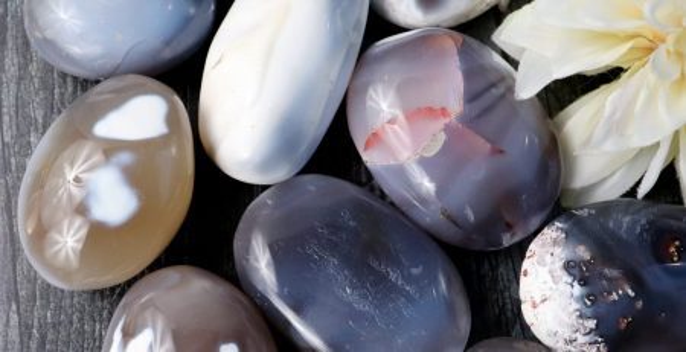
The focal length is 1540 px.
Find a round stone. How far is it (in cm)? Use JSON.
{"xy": [453, 139], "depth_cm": 36.3}
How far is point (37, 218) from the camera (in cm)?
36.3
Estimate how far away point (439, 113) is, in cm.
36.4
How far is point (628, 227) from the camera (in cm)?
35.5
